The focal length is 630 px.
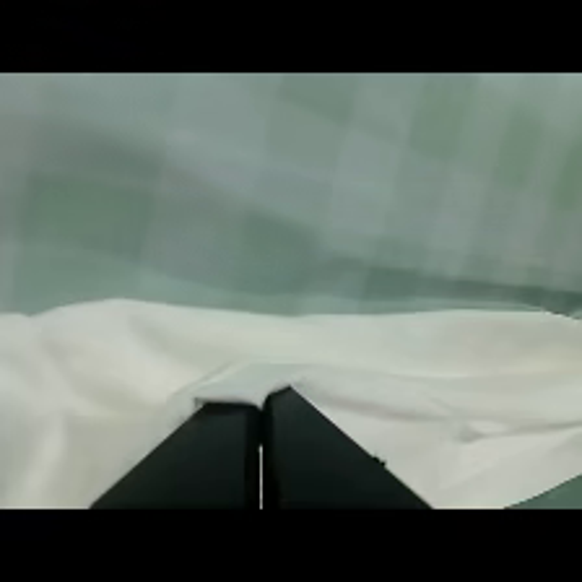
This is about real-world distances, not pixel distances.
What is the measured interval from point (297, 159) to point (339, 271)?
2.21 inches

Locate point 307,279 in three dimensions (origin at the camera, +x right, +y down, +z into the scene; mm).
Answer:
(15, -9, 253)

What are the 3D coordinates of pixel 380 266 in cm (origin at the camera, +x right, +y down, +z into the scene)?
(4.9, -1.6, 28.1)

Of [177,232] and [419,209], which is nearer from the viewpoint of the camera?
[177,232]

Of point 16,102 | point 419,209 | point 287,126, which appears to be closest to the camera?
point 16,102

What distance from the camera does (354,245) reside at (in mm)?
265

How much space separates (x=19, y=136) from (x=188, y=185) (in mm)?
55

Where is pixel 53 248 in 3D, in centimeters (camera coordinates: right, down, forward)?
(-6.2, -1.5, 17.8)

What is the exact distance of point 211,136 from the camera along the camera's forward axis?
0.20 meters

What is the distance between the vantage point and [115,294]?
0.647 ft

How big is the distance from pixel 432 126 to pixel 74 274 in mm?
170

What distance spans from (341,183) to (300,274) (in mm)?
40

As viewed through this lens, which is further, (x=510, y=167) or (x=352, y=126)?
(x=510, y=167)

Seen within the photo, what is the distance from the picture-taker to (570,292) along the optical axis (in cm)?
43.0

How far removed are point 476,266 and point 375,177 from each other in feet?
0.35

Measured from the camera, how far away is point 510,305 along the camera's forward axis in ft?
1.23

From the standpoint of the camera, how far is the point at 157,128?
188 millimetres

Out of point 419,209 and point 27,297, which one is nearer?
point 27,297

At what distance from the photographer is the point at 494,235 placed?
1.112 feet

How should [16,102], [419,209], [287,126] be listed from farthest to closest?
[419,209] > [287,126] > [16,102]

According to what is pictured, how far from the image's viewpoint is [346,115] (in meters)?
0.24

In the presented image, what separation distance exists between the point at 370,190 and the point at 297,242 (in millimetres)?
43

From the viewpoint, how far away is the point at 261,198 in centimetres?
22.3
